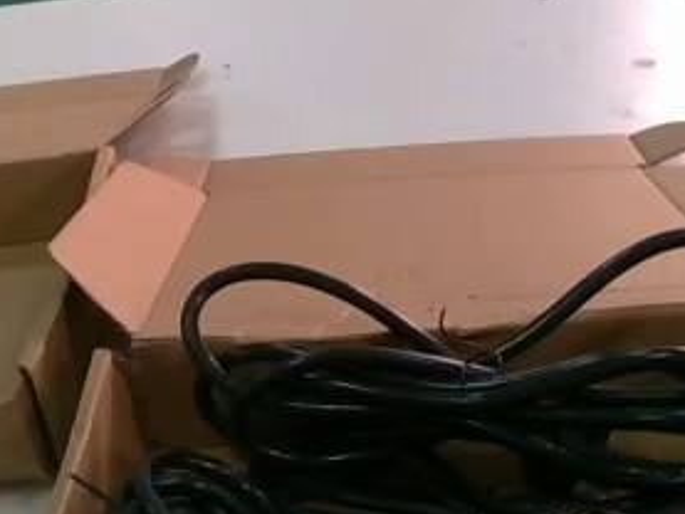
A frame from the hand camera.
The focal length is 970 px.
1. If I'm looking through this camera, how far away is pixel column 270, row 223?
The depth is 0.479 m.
2. Is pixel column 199, row 416 more distant from the camera than 0.7 m? Answer yes or no.
no
3. Can you estimate how far pixel column 25, row 485 is from pixel column 199, row 416?
Approximately 0.072 m.
4. How far is pixel column 25, row 485 from me, looking through this camera?
Somewhere near 0.380 m.
5. Estimate depth: pixel column 570, row 426.
Its depth is about 0.326 m.
6. In this picture, how far from the camera is pixel column 119, row 342?
I'd estimate 0.381 m.
